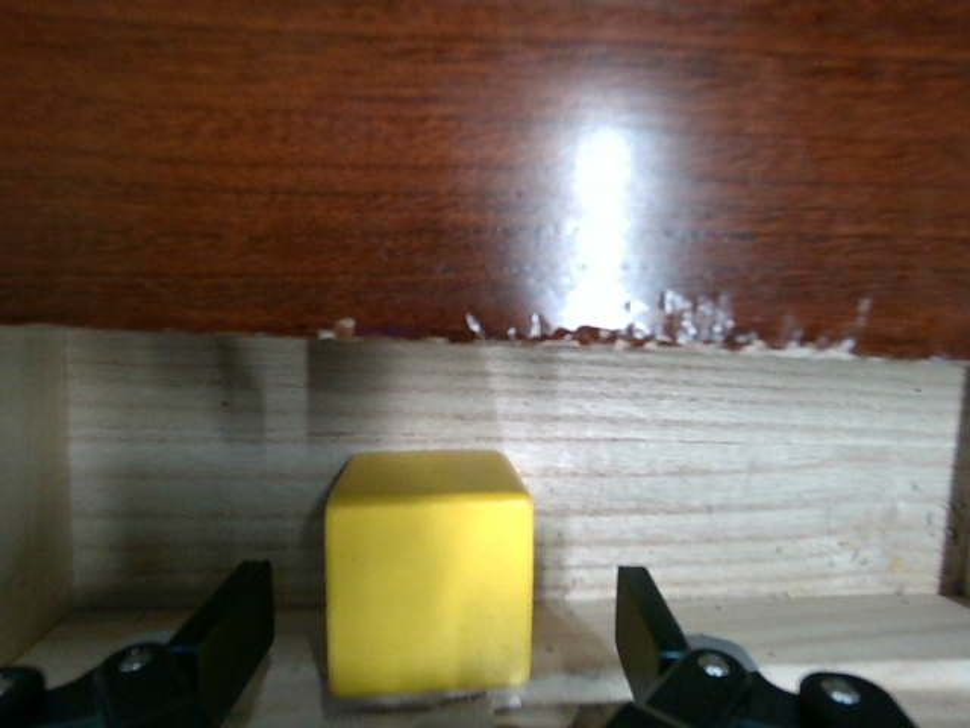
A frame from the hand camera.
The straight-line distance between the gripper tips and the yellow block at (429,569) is 2.7cm.
